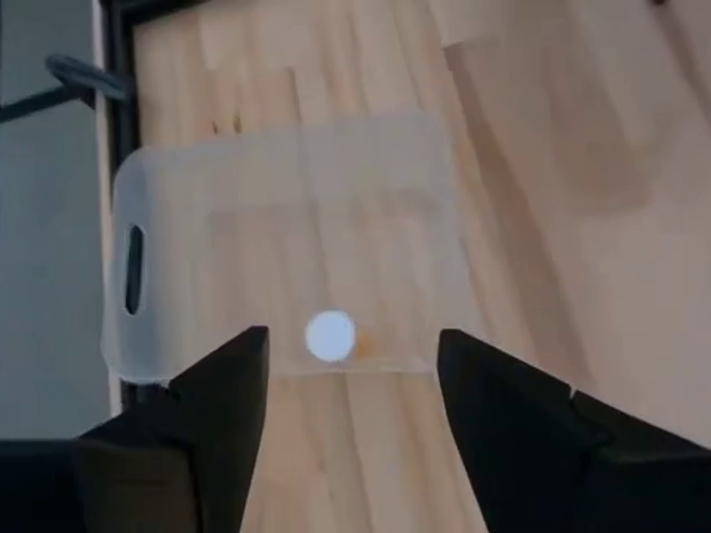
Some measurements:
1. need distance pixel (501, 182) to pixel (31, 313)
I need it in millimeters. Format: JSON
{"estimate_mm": 1417}
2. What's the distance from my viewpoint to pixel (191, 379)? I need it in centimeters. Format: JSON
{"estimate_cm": 7.5}
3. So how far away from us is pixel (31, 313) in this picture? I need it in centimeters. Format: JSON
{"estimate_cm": 129.4}
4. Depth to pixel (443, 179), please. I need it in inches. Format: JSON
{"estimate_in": 13.3}
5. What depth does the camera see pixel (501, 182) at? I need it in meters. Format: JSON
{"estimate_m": 0.331}
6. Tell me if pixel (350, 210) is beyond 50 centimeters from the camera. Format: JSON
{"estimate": false}
